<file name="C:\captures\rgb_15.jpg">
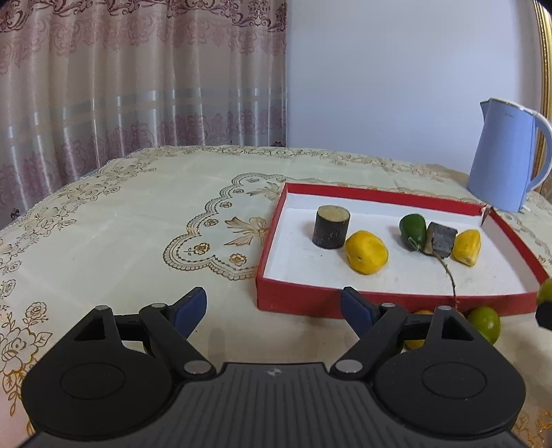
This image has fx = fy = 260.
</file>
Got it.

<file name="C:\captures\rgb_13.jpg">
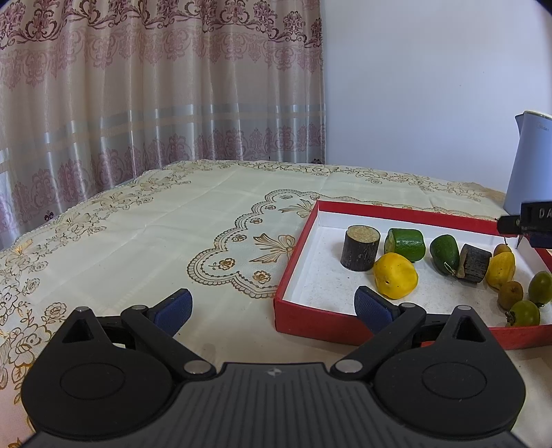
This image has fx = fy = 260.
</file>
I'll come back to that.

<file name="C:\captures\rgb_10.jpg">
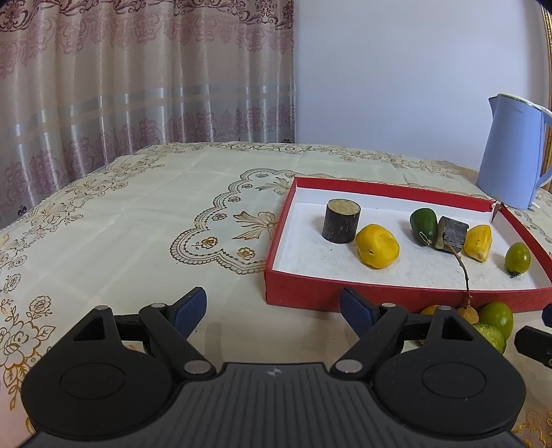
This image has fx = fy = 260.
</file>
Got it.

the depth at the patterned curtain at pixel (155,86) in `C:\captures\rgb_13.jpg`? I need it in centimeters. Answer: 74.0 cm
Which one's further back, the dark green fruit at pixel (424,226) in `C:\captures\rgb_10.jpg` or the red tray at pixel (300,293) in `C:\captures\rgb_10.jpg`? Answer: the dark green fruit
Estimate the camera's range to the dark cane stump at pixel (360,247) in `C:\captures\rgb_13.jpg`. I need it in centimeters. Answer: 22.9 cm
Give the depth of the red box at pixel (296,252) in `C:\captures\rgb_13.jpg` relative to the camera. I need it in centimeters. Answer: 22.3 cm
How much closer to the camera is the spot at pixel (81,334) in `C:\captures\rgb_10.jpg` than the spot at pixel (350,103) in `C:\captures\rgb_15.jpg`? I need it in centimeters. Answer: 106.6 cm
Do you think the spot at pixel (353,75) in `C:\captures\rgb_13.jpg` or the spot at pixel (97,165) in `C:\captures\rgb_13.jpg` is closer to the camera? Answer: the spot at pixel (97,165) in `C:\captures\rgb_13.jpg`
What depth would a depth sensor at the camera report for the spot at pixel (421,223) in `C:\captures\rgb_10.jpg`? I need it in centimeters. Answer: 24.7 cm
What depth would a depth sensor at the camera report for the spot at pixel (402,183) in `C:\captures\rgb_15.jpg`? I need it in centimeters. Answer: 45.9 cm
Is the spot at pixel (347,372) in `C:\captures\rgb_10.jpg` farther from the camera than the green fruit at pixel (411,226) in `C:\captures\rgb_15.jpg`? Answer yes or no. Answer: no
